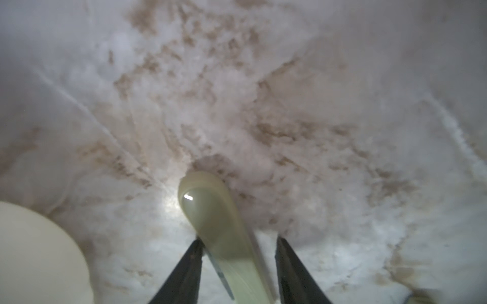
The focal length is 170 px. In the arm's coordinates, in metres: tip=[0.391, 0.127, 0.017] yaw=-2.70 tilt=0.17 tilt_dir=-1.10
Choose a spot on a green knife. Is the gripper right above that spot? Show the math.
Green knife: pixel (208, 208)
Going straight down, the gripper lands at: (241, 248)
Error right in the picture ≈ -0.016 m
Error up in the picture ≈ 0.029 m
Picture right, in the arm's axes = (cos(yaw), sin(yaw)) = (cos(-2.70), sin(-2.70)) = (-0.904, -0.427)
Picture up, in the arm's axes = (-sin(yaw), cos(yaw)) = (0.427, -0.904)
Move = error right × picture right + error up × picture up = -0.016 × (-0.904, -0.427) + 0.029 × (0.427, -0.904) = (0.027, -0.019) m
New position = tip + move = (0.391, 0.127) + (0.027, -0.019) = (0.418, 0.108) m
Length of the move = √(0.027² + (-0.019)²) = 0.033 m
Lined up (within 0.02 m)? 0.033 ≥ 0.02, so no
